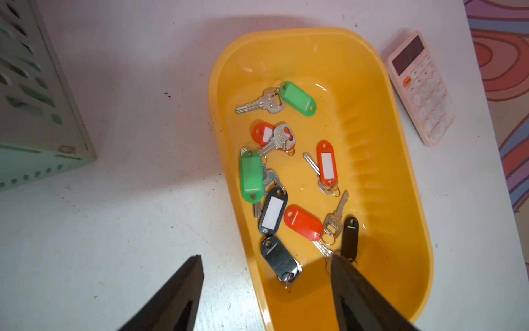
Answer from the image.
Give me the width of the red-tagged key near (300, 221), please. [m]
0.024 m
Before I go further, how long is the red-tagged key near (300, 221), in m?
0.049 m
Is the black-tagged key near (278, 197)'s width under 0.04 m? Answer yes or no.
yes
